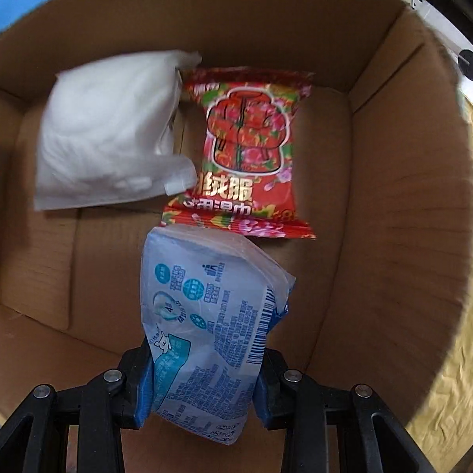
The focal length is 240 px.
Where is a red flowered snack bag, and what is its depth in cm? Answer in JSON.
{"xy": [243, 192], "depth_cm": 13.7}
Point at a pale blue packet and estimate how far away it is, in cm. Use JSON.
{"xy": [213, 295], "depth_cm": 7.9}
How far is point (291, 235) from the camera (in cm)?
13.3
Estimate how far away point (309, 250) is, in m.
0.162
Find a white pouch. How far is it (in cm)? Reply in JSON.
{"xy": [106, 130], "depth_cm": 12.1}
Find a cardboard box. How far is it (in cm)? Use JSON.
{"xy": [383, 176], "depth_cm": 10.5}
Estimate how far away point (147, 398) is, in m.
0.076
